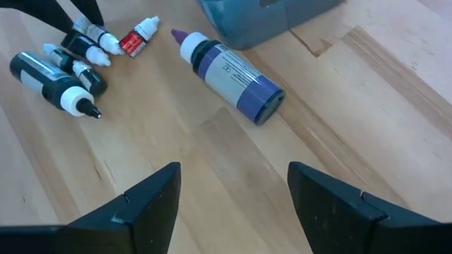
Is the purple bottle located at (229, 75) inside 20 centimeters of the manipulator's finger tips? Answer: yep
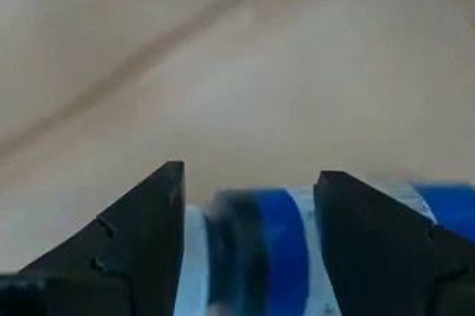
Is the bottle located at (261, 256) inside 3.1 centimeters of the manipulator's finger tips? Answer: yep
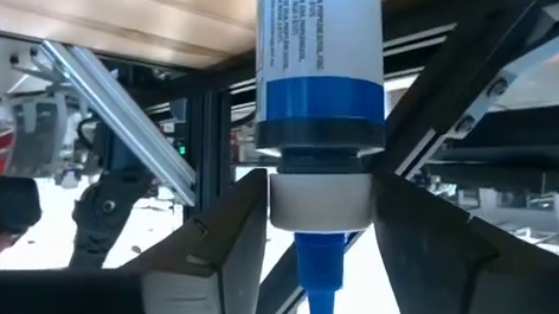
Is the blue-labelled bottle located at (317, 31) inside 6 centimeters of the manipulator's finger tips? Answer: yep
